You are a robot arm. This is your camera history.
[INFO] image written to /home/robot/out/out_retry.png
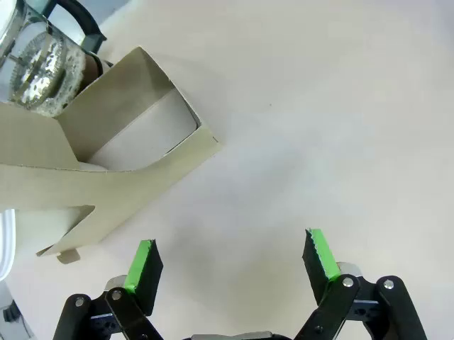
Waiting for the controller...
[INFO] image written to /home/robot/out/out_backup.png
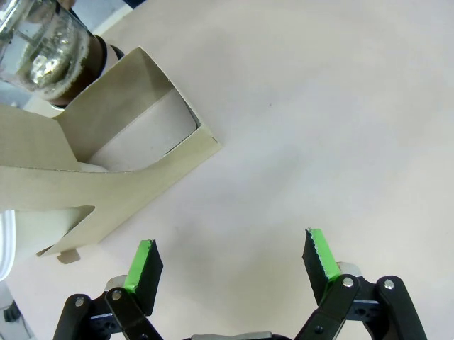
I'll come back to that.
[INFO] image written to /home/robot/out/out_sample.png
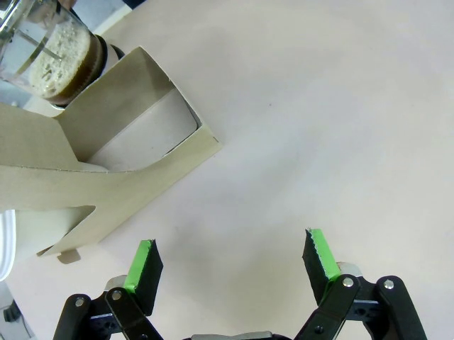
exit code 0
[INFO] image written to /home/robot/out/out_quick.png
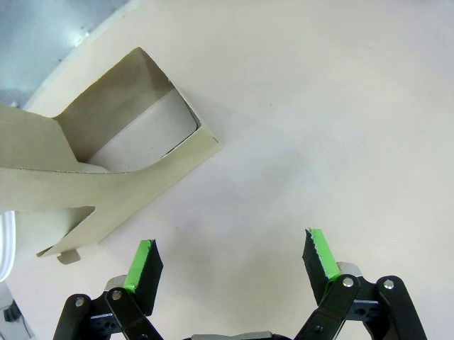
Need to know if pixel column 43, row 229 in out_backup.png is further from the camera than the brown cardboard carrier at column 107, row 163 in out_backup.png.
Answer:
no
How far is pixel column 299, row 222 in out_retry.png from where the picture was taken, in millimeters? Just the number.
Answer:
231
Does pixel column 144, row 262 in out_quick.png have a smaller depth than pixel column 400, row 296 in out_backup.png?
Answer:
no
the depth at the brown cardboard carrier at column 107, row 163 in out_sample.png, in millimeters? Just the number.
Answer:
266
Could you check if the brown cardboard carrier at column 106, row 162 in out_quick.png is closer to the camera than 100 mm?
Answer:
no
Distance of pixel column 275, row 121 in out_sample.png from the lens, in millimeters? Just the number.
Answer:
243
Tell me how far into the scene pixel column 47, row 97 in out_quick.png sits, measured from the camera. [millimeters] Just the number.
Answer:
291
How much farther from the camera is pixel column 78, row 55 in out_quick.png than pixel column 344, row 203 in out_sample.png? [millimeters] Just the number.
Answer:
63
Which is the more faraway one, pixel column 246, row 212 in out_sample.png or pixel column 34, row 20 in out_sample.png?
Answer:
pixel column 246, row 212 in out_sample.png
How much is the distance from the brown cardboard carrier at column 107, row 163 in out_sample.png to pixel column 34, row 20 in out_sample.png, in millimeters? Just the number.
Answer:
173
